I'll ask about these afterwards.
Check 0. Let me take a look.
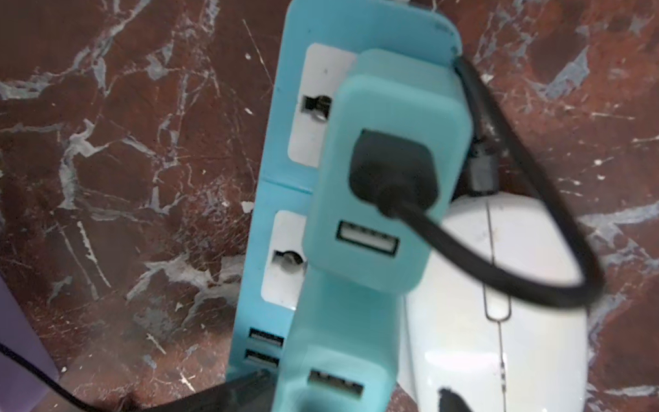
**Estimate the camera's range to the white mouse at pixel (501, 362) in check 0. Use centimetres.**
14.4 cm

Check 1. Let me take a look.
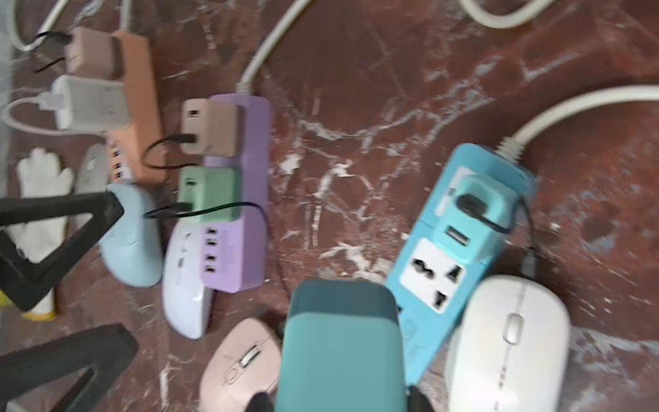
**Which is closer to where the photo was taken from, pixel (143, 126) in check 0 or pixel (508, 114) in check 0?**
pixel (508, 114) in check 0

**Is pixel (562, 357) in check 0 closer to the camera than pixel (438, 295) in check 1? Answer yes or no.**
yes

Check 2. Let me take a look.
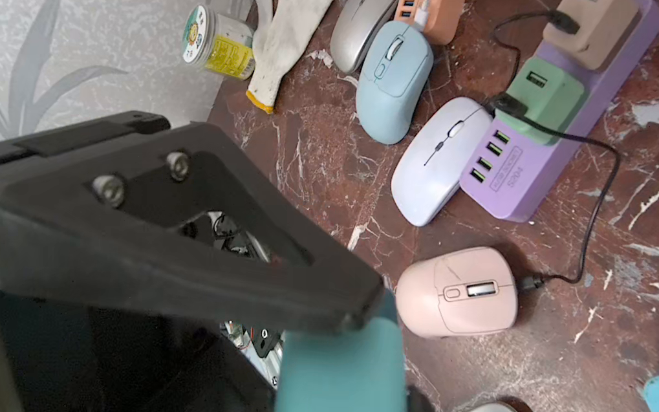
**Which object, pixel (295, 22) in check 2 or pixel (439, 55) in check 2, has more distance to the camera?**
pixel (295, 22) in check 2

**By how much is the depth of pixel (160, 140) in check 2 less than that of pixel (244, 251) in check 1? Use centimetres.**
25.9 cm

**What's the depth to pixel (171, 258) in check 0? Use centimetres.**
19.3 cm

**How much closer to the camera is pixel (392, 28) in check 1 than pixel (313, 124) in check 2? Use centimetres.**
19.7 cm

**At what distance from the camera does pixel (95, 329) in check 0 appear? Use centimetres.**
21.8 cm

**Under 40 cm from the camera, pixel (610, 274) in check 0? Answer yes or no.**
yes

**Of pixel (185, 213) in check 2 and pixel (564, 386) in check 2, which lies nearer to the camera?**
pixel (185, 213) in check 2

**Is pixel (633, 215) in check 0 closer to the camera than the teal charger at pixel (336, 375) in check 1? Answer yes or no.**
no

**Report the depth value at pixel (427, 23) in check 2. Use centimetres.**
36.5 cm

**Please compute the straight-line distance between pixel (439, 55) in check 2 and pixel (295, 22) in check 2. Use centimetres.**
23.7 cm

